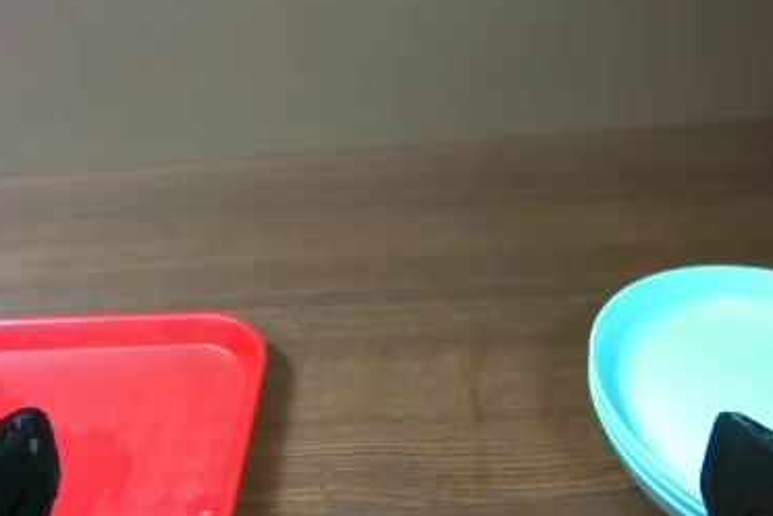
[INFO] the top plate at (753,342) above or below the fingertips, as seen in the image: Above.
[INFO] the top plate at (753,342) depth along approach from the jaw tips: 22.1 cm.
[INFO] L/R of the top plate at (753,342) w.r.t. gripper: Right.
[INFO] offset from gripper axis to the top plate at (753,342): 19.7 cm right, 14.8 cm down.
